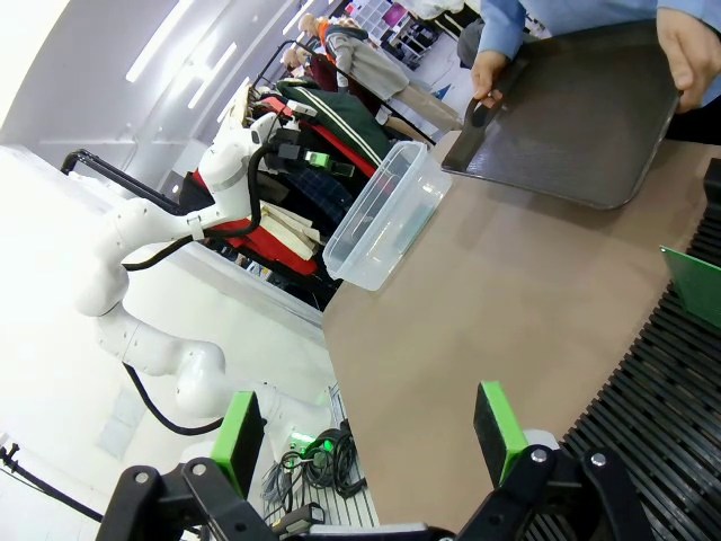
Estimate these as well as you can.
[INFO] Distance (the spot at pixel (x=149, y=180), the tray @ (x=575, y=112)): 5699 millimeters
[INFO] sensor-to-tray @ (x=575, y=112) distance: 457 millimeters
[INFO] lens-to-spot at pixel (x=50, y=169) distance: 1683 millimeters
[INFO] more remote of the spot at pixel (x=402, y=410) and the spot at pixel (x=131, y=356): the spot at pixel (x=131, y=356)
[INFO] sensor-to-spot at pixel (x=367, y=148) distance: 1823 millimeters
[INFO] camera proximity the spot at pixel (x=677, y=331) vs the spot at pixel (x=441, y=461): the spot at pixel (x=677, y=331)
